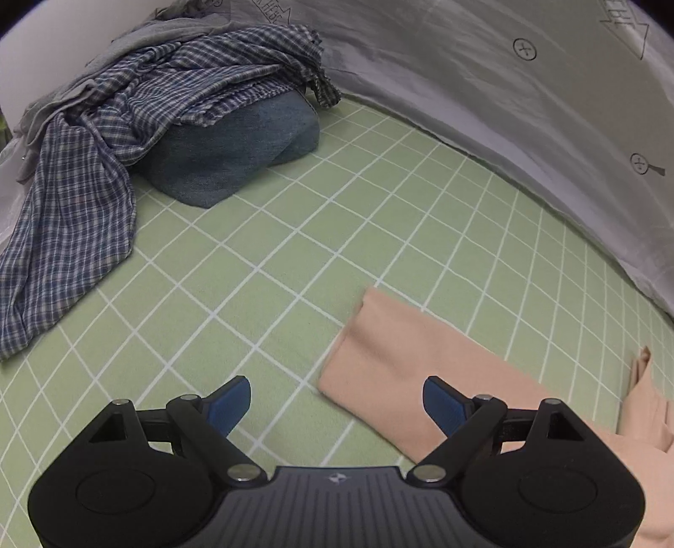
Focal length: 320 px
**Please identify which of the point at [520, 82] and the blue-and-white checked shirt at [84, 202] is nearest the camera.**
The blue-and-white checked shirt at [84, 202].

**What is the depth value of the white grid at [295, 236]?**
Approx. 24 cm.

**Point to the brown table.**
I can't see the brown table here.

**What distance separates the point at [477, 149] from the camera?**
Approx. 33 cm.

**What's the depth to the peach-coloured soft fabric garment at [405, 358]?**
Approx. 20 cm.

